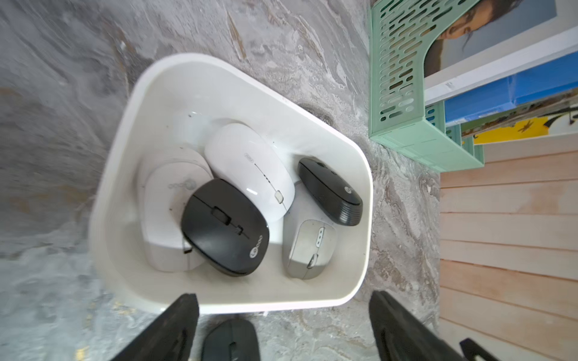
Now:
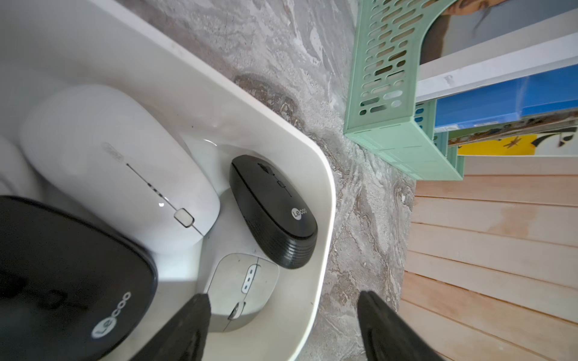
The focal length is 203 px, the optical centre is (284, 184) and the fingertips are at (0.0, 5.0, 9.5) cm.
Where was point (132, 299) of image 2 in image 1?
[262, 240]
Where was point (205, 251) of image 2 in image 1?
[287, 223]
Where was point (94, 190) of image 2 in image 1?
[240, 178]
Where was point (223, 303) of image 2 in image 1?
[304, 254]
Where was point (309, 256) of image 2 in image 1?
[359, 219]
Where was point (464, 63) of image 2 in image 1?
[459, 72]
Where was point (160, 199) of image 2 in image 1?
[269, 184]
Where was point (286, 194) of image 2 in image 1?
[338, 178]
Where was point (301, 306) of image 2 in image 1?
[356, 259]
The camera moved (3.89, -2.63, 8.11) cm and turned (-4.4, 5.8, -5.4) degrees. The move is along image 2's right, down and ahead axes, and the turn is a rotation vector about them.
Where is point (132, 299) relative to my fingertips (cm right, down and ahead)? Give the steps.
In image 1: (262, 240)
Lens distortion: small
Without the rotation = (262, 240) rotated by (4.4, -5.8, 5.4) degrees = (237, 221)
Parallax in x = 237 − 132 = 105 px
Pixels from centre = 237 − 284 = -47 px
Depth = (focal length × move right − pixels from centre × move ahead) ÷ parallax = (203 × 3.89 − (-47) × 8.11) ÷ 105 = (789.67 − (-381.17)) ÷ 105 = 1170.84 ÷ 105 = 11.2 cm
Right of the camera ≈ -8.4 cm
Down from the camera ≈ 6.0 cm
Offset = (right, down, depth) − fingertips = (-8.4, 6.0, 11.2) − (0.0, 5.0, 9.5) = (-8.4, 1.0, 1.7) cm
If I closed now, would that point be between the fingertips? no
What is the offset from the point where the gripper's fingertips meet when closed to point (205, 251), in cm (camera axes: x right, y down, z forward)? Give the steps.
In image 1: (287, 223)
Lens distortion: small
Without the rotation = (287, 223) rotated by (4.4, -5.8, 5.4) degrees = (264, 206)
Parallax in x = 264 − 205 = 59 px
Pixels from centre = 264 − 284 = -20 px
Depth = (focal length × move right − pixels from centre × move ahead) ÷ parallax = (203 × 3.89 − (-20) × 8.11) ÷ 59 = (789.67 − (-162.2)) ÷ 59 = 951.87 ÷ 59 = 16.1 cm
Right of the camera ≈ -6.2 cm
Down from the camera ≈ 5.0 cm
Offset = (right, down, depth) − fingertips = (-6.2, 5.0, 16.1) − (0.0, 5.0, 9.5) = (-6.2, 0.0, 6.6) cm
If I closed now, would that point be between the fingertips? no
